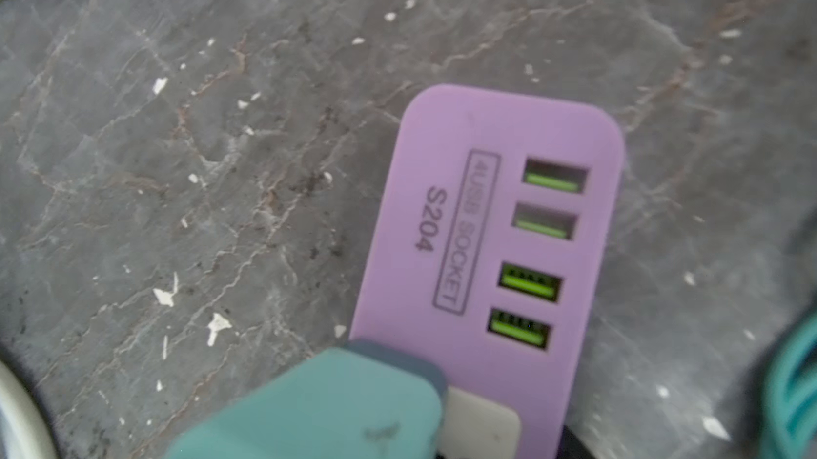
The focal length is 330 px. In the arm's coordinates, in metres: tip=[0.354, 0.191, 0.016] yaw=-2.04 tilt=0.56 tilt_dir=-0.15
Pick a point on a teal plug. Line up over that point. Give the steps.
Teal plug: at (298, 441)
Going straight down, the gripper lands at: (419, 404)
Offset right in the picture: about -0.007 m
Offset up in the picture: about 0.019 m, after correcting for the viewing angle (in raw pixels, the point is below the landing spot)
Picture right, in the arm's axes = (cos(yaw), sin(yaw)) = (cos(-2.04), sin(-2.04)) = (-0.452, -0.892)
Picture up, in the arm's axes = (-sin(yaw), cos(yaw)) = (0.892, -0.452)
Move = offset right * picture right + offset up * picture up = -0.007 * (-0.452, -0.892) + 0.019 * (0.892, -0.452) = (0.020, -0.002) m
New position = tip + move = (0.354, 0.191) + (0.020, -0.002) = (0.374, 0.189) m
Length of the move = sqrt(0.020^2 + (-0.002)^2) = 0.02010 m
Lined up before the move (within 0.02 m)? 0.02010 >= 0.02, so no
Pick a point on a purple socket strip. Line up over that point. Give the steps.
Purple socket strip: at (485, 223)
Going straight down, the gripper lands at: (419, 404)
Offset right in the picture: about 0.020 m
Offset up in the picture: about 0.051 m
Picture right, in the arm's axes = (cos(yaw), sin(yaw)) = (cos(-2.04), sin(-2.04)) = (-0.452, -0.892)
Picture up, in the arm's axes = (-sin(yaw), cos(yaw)) = (0.892, -0.452)
Move = offset right * picture right + offset up * picture up = 0.020 * (-0.452, -0.892) + 0.051 * (0.892, -0.452) = (0.036, -0.041) m
New position = tip + move = (0.354, 0.191) + (0.036, -0.041) = (0.390, 0.150) m
Length of the move = sqrt(0.036^2 + (-0.041)^2) = 0.055 m
Lined up before the move (within 0.02 m)? 0.055 >= 0.02, so no
